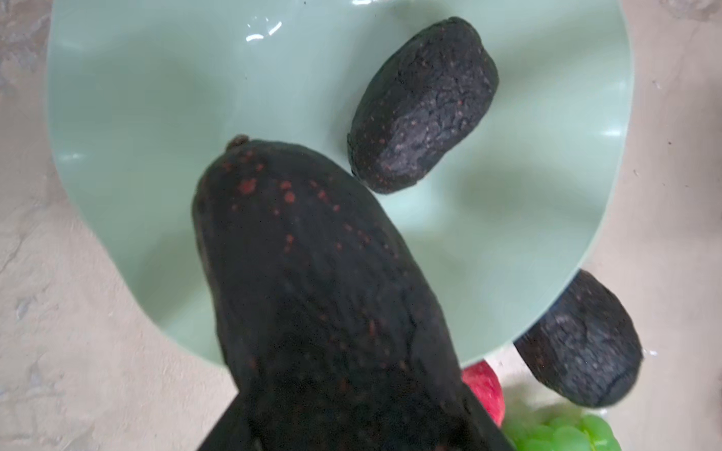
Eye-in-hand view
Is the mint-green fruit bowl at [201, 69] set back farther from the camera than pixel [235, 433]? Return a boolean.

true

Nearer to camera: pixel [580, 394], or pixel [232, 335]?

pixel [232, 335]

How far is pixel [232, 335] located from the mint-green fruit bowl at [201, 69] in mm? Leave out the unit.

126

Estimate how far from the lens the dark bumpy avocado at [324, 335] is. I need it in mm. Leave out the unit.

69

